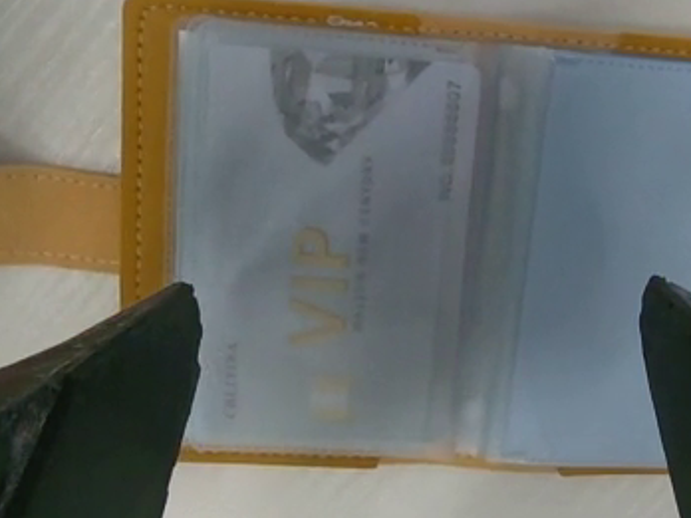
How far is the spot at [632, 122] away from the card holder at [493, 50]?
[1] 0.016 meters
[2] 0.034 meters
2
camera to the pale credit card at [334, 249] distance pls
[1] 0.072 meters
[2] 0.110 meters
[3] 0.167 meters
3
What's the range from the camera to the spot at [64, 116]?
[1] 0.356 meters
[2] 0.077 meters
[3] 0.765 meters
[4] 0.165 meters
4
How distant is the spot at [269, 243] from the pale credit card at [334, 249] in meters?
0.014 meters.
